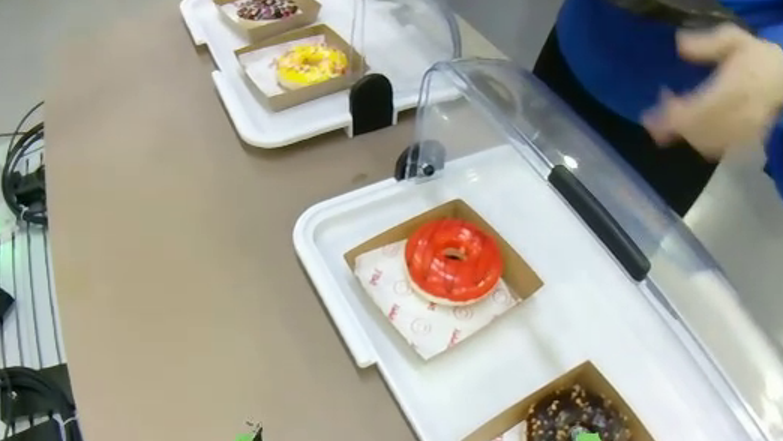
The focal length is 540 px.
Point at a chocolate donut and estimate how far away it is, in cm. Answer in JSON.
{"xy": [572, 410], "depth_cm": 42.2}
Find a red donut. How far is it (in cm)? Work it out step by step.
Position in the image: (455, 264)
Edges: (407, 261), (501, 261)
Span in the image = 501 - 407 = 94 px
True span ≈ 8.8 cm
Distance = focal length * true span / span in the image = 540 * 8.8 / 94 = 50.6 cm
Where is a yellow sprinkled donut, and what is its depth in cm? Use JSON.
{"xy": [308, 65], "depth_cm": 66.1}
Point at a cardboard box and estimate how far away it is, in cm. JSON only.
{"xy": [255, 29], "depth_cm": 71.4}
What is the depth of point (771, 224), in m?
1.94
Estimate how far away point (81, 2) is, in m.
2.47
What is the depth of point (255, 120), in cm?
61.5
